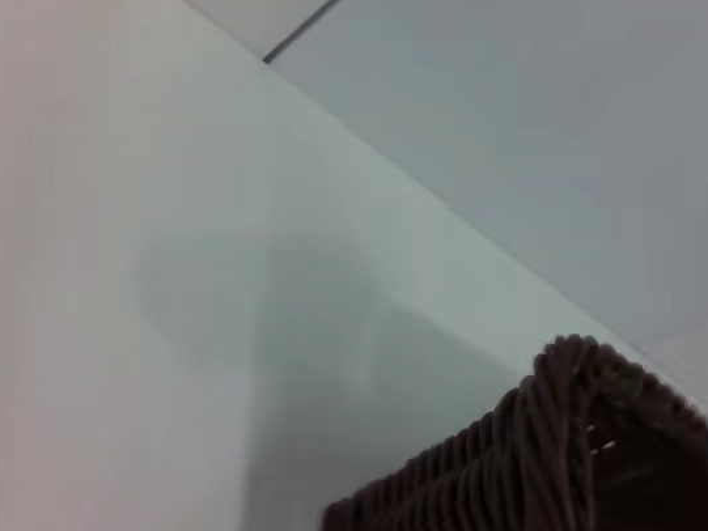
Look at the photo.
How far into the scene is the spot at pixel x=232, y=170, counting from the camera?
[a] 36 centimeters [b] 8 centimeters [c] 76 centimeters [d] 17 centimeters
[a] 36 centimeters
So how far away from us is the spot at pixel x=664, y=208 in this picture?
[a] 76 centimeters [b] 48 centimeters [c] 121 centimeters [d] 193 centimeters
[b] 48 centimeters
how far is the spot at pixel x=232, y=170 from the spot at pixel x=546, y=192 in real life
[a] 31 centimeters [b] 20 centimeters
[b] 20 centimeters
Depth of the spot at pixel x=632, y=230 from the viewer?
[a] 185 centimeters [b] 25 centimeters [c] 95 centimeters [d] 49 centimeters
[d] 49 centimeters
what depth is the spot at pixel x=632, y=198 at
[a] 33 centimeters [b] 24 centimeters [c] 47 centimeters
[c] 47 centimeters
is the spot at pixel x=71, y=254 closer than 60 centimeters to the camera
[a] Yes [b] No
[a] Yes
